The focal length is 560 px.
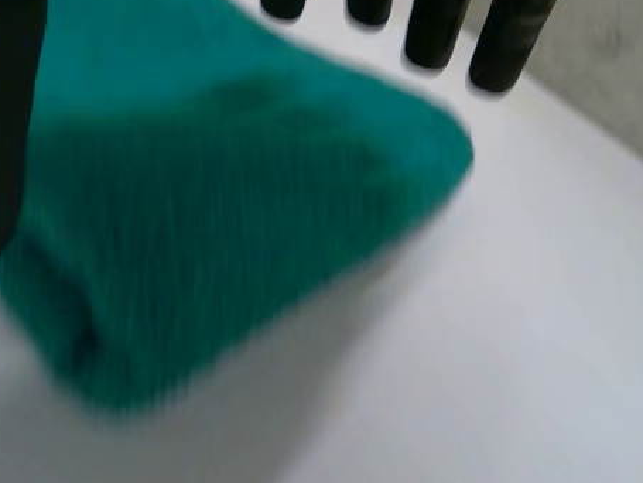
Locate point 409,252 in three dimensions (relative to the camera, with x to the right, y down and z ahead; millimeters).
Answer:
(52, 6, 344)

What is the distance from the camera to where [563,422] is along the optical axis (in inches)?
12.29

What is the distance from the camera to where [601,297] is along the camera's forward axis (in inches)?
15.78

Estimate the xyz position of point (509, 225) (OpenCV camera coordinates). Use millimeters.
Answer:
(133, -12, 410)

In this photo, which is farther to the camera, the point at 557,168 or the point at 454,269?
the point at 557,168

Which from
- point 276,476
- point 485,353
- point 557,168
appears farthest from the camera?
point 557,168

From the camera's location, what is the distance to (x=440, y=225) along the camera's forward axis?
0.373m

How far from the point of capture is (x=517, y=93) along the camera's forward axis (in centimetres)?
56.6

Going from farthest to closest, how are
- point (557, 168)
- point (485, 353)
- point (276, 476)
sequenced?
1. point (557, 168)
2. point (485, 353)
3. point (276, 476)

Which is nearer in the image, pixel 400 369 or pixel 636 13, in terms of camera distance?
pixel 400 369

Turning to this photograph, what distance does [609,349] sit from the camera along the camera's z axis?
1.206 feet

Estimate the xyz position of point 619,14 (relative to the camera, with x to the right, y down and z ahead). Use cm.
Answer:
(29.2, -22.4, 55.8)

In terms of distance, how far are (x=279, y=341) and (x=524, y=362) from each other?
0.488 feet

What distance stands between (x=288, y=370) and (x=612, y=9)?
1.686 feet

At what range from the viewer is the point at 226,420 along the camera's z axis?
0.762 ft

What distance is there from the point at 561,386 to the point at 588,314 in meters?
0.075

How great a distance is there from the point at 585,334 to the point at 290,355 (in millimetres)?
207

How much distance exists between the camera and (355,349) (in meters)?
0.283

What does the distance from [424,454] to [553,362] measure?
117 millimetres

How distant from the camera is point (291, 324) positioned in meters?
0.274

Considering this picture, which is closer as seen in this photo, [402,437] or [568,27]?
[402,437]

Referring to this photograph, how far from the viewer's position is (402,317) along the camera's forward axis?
0.309 m

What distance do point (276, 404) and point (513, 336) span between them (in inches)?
6.30
